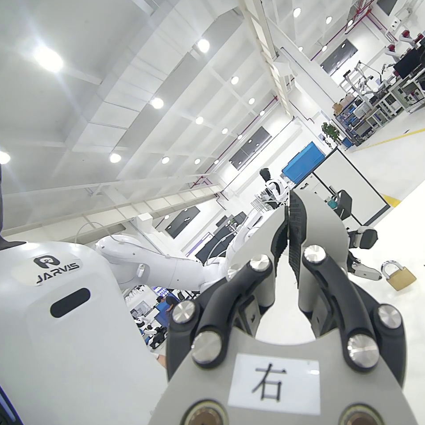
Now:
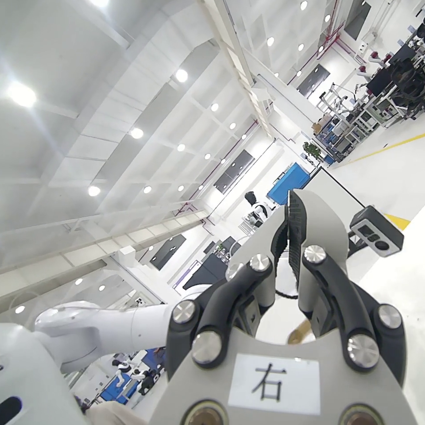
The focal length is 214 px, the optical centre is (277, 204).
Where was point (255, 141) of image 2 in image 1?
[273, 119]
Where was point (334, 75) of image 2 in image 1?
[361, 53]
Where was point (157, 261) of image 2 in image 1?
[172, 229]
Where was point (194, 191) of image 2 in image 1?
[209, 165]
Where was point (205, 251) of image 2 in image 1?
[217, 224]
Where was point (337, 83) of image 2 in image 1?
[364, 61]
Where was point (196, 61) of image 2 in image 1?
[219, 30]
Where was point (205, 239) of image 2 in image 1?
[218, 213]
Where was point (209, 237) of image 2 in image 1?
[222, 211]
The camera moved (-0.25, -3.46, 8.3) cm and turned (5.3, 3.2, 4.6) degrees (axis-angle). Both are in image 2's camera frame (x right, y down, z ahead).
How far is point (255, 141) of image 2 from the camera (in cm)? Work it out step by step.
Same point in image 1: (273, 119)
Lens distortion: small
Corrected for the turn = (273, 119) rotated by (-5.3, -3.2, -4.6) degrees = (255, 142)
Shift in y = 142 − 141 = 1 px, too small to triangulate
Depth by eye ≈ 628.7 cm
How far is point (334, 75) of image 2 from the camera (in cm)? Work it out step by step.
Same point in image 1: (361, 53)
Lens distortion: too large to triangulate
Depth by eye ≈ 587.6 cm
